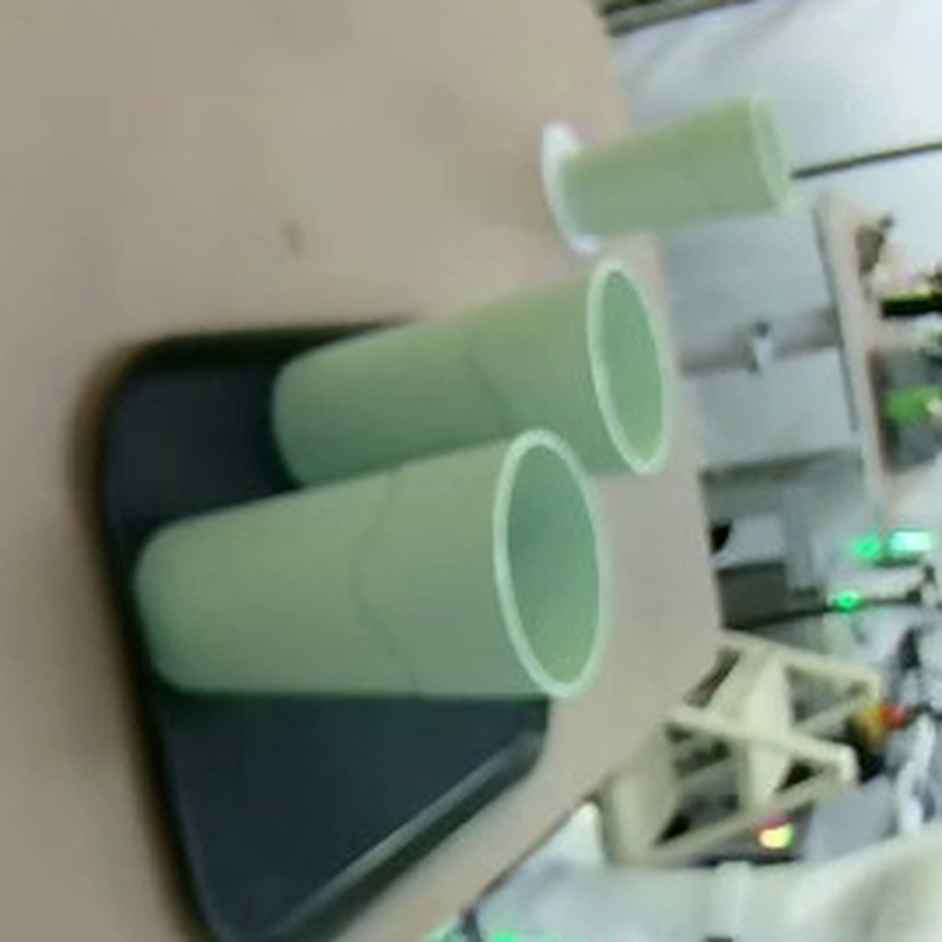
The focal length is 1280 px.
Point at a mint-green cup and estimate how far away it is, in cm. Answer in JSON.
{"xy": [453, 576], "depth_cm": 38.8}
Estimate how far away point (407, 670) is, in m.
0.41
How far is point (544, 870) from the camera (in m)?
1.08
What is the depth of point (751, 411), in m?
2.79
